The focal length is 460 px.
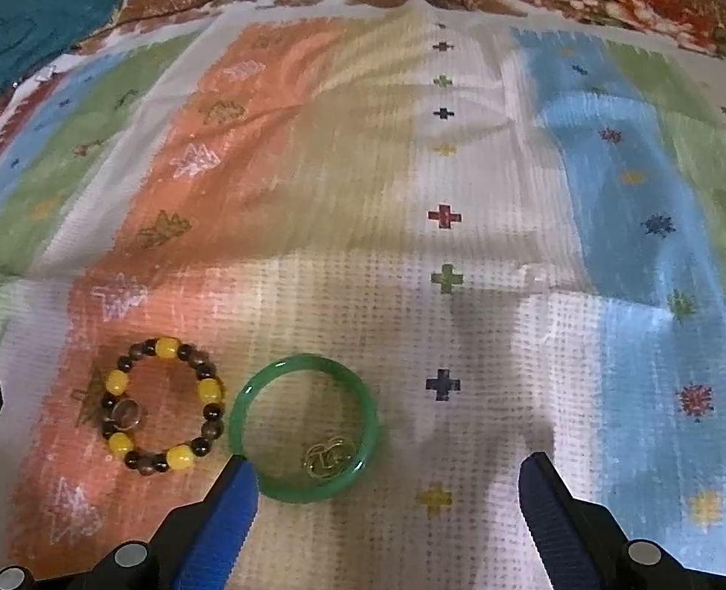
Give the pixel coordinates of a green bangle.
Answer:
[305, 437]

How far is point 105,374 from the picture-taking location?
0.238m

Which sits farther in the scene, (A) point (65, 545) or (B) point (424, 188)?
(B) point (424, 188)

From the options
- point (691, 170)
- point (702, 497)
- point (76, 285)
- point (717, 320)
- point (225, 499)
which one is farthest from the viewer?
point (691, 170)

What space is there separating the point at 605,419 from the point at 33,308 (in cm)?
35.7

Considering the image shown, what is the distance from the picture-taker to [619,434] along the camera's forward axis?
0.190m

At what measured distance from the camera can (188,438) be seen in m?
0.214

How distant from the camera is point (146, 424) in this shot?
0.219m

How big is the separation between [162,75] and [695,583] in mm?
562

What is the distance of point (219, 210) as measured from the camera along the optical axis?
0.299 metres

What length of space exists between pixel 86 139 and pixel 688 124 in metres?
0.587

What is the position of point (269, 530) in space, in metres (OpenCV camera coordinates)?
(-0.045, 0.105, 0.186)

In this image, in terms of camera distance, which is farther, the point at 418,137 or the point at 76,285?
the point at 418,137

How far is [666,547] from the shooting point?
15.5 centimetres

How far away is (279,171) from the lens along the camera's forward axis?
0.314 metres

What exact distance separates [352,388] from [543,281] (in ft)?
0.375

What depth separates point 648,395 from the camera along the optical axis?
0.651 feet

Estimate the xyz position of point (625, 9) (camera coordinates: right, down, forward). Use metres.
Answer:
(0.367, -0.436, 0.493)
